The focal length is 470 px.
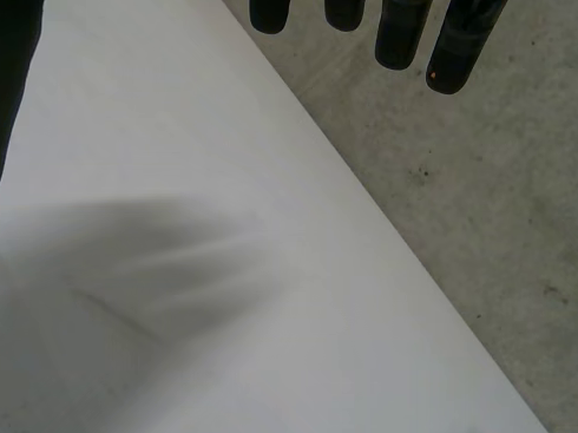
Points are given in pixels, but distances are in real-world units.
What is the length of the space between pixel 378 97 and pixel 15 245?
1.832 ft

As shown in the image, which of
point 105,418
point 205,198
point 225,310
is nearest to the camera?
point 105,418

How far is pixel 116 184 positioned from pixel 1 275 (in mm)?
92

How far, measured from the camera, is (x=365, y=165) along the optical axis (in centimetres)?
67.1

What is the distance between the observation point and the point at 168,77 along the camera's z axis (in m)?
0.385

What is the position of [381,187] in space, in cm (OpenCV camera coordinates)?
(12.9, -4.2, 66.3)

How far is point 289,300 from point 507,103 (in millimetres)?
430

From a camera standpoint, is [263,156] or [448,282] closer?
[263,156]

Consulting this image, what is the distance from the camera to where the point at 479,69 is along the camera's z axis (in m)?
0.597

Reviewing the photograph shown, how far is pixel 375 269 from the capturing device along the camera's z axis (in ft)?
1.575

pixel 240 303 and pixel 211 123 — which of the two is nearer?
pixel 240 303

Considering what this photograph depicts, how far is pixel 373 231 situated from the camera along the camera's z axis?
56.5 cm

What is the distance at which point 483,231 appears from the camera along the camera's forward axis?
24.16 inches

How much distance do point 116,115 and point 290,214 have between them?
0.172m

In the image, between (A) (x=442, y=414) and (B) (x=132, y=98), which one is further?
(A) (x=442, y=414)

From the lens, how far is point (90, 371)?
0.571 ft

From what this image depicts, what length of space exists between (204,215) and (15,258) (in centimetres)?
13.4

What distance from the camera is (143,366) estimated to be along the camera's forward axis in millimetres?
194

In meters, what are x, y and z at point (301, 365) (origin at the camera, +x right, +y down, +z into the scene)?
(0.007, 0.088, 0.281)

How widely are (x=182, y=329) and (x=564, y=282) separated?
0.520 meters

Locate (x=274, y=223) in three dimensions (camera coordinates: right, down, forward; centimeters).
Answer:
(-1.2, 0.5, 36.8)

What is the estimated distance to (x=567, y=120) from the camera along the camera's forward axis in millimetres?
562

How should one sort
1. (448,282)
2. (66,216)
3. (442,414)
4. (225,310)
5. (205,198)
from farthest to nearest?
(448,282) → (442,414) → (205,198) → (225,310) → (66,216)
